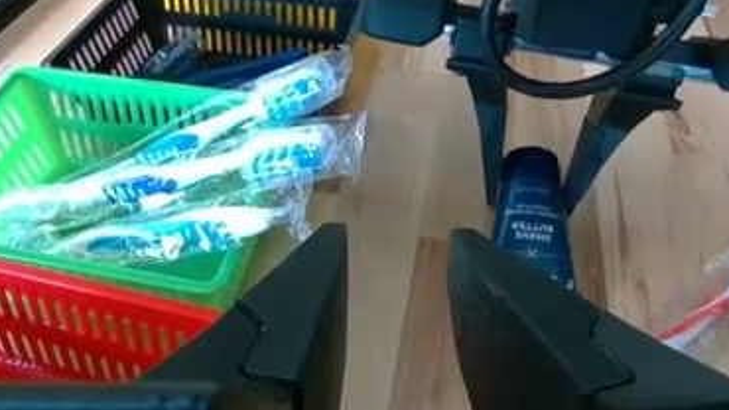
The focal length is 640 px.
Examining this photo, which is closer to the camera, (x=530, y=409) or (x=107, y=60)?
(x=530, y=409)

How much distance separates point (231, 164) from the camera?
9.83 inches

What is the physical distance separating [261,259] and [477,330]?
22.5 cm

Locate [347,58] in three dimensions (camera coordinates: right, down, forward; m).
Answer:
(-0.008, -0.066, 0.282)

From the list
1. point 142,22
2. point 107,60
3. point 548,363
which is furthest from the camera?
point 142,22

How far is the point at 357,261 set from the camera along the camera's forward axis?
0.306 metres

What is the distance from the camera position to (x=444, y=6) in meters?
0.283

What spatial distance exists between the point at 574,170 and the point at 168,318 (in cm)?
19.7

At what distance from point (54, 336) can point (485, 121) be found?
207 millimetres

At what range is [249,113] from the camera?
0.930 ft

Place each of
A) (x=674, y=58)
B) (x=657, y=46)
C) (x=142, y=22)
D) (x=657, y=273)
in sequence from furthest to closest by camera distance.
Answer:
(x=142, y=22), (x=657, y=273), (x=674, y=58), (x=657, y=46)

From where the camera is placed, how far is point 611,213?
1.081 ft

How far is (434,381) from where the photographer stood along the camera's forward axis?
0.866ft

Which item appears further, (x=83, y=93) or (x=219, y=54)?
(x=219, y=54)

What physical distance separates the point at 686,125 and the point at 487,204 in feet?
0.479

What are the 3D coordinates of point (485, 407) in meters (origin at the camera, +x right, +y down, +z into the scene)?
(0.016, 0.027, 0.089)

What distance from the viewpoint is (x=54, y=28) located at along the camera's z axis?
1.462ft

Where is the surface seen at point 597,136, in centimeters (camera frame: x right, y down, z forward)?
(10.6, -3.1, 29.4)

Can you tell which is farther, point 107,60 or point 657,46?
point 107,60

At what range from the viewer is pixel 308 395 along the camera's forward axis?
0.209 feet

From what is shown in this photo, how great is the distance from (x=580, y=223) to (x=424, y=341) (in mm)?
107

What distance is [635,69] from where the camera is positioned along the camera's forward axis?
0.747ft

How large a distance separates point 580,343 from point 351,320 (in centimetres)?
22.0
